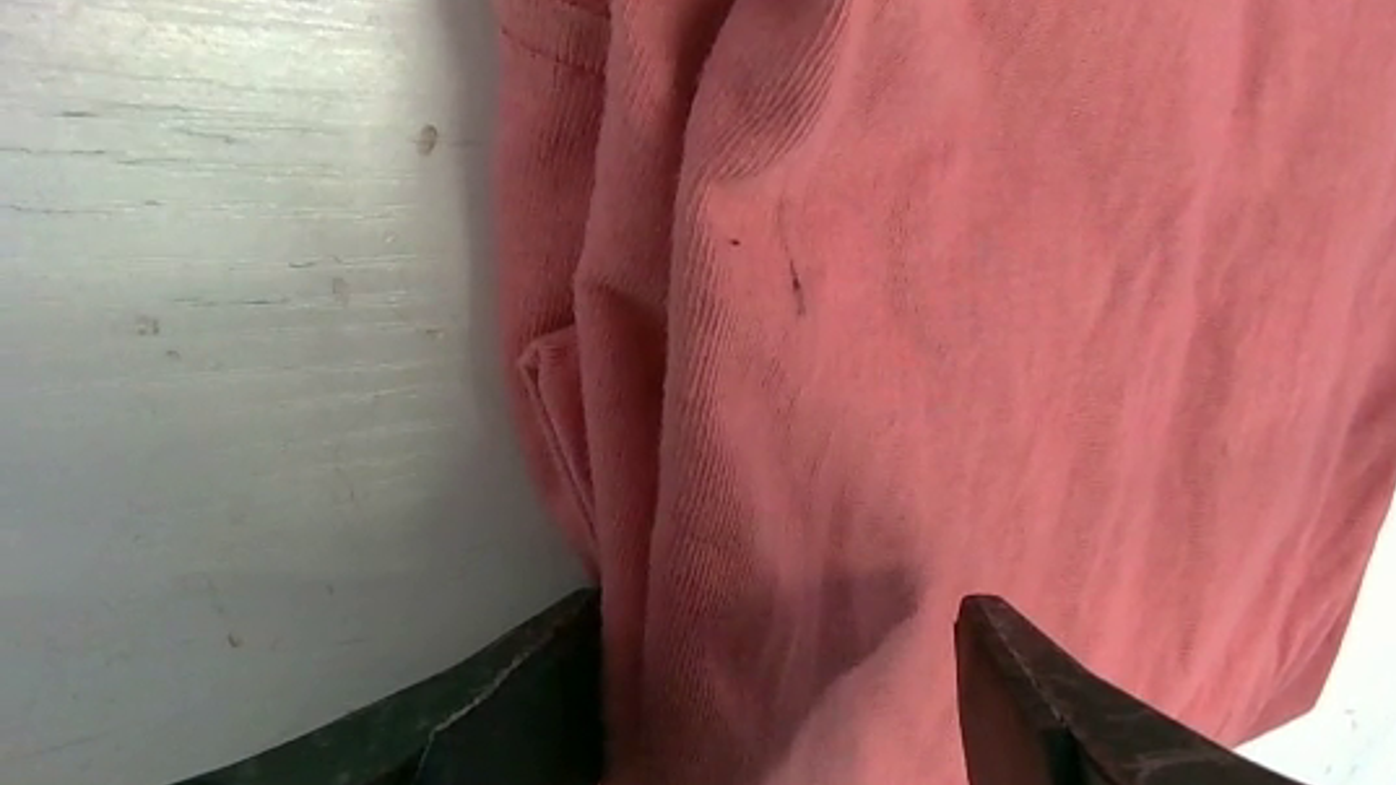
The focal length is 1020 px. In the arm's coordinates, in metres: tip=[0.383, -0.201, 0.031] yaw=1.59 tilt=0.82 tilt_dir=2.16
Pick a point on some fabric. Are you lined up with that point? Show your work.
Fabric: at (1015, 232)
Going straight down, the gripper lands at: (775, 616)
Error right in the image ≈ 0.043 m
Error up in the image ≈ 0.050 m
Image right, in the arm's axes = (cos(yaw), sin(yaw)) = (cos(1.59), sin(1.59)) = (-0.019, 1.000)
Image up, in the arm's axes = (-sin(yaw), cos(yaw)) = (-1.000, -0.019)
Move = error right × image right + error up × image up = 0.043 × (-0.019, 1.000) + 0.050 × (-1.000, -0.019) = (-0.051, 0.042) m
Goal = tip + move = (0.383, -0.201) + (-0.051, 0.042) = (0.332, -0.159) m
Length of the move = √((-0.051)² + 0.042²) = 0.066 m
Lined up (within 0.02 m)? 0.066 ≥ 0.02, so no
